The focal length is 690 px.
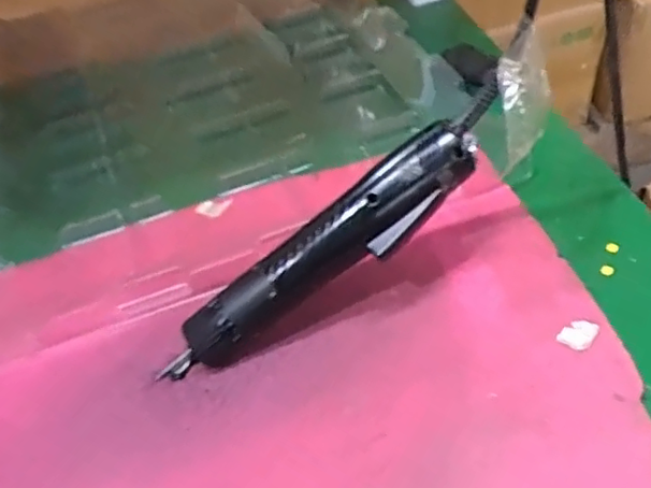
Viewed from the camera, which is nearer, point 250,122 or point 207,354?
point 207,354

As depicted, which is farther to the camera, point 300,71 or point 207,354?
point 300,71

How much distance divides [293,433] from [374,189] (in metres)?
0.142

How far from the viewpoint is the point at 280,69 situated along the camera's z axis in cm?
61.6

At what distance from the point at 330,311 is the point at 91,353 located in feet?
0.491

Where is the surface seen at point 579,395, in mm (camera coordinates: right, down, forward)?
(139, 83, 377)

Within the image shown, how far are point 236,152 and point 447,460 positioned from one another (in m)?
0.349

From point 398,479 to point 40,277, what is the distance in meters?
0.275

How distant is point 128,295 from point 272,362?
0.357 ft

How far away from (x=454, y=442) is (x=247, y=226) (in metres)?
0.217

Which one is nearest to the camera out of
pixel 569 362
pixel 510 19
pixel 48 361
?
pixel 569 362

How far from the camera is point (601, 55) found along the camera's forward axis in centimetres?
133.4

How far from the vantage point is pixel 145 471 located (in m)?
0.377

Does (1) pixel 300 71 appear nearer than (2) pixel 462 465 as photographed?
No

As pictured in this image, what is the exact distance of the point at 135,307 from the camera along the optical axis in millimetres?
445

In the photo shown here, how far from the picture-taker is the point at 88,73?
2.142 ft

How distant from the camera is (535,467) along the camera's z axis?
35.3 cm

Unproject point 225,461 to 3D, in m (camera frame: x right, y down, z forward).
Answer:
(-0.053, 0.116, 0.369)

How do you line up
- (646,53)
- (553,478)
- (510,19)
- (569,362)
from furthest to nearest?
(646,53)
(510,19)
(569,362)
(553,478)

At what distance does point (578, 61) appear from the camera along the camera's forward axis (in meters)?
1.359

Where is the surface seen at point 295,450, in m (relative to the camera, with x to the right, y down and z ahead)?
(-0.016, 0.110, 0.367)

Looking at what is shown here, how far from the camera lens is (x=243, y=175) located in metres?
0.508

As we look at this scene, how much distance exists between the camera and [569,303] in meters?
0.417
